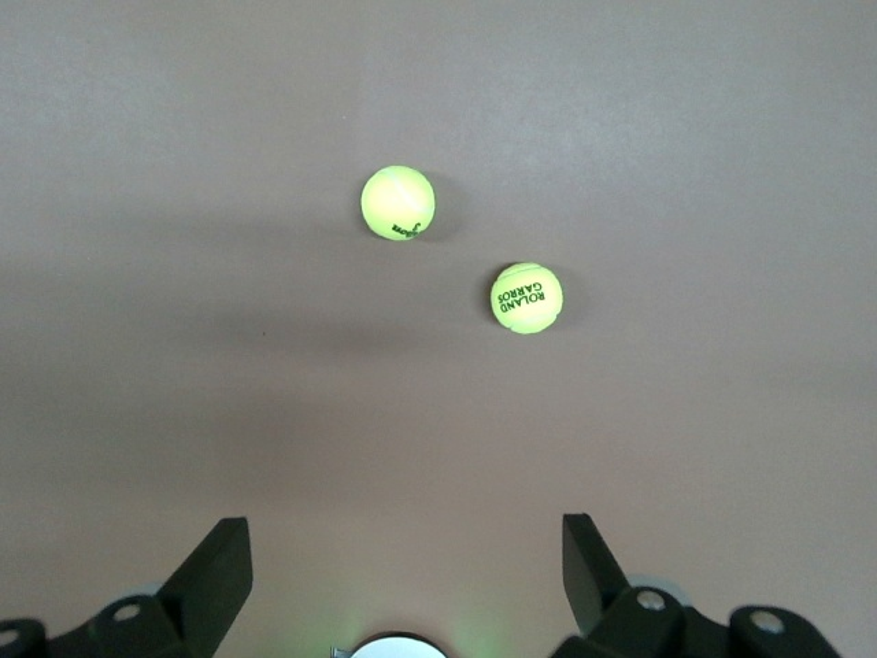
**Question:** Given the fingertips' 83cm straight-line range, does the printed ball seen at (x=525, y=298) lie in range? Answer yes or no.
**Answer:** yes

**Question:** Would the gripper fingertips be able to reach the plain ball seen at (x=398, y=202) by moving at most 50cm in a straight line? Answer yes or no.
**Answer:** yes

